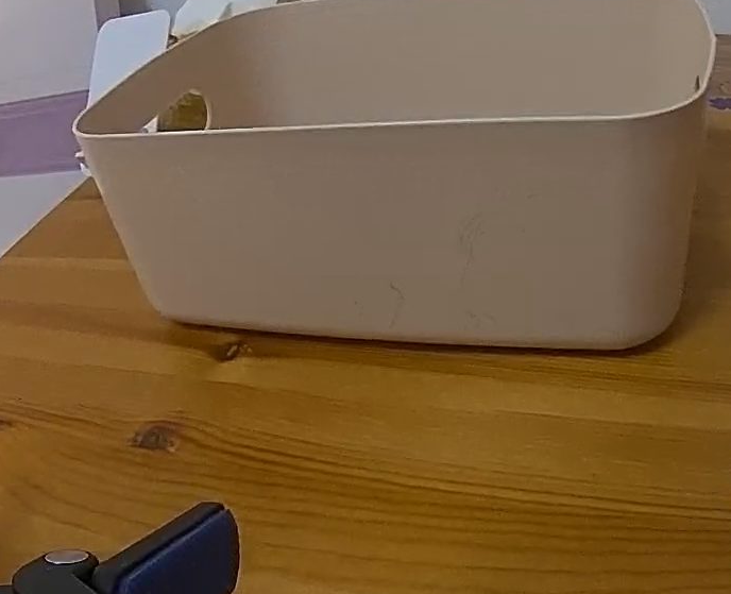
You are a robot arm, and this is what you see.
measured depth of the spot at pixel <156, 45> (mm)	533
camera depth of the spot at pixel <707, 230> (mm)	406
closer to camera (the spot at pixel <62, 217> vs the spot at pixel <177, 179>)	spot at pixel <177, 179>
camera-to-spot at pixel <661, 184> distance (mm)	280
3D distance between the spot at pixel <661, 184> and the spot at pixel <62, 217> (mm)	457
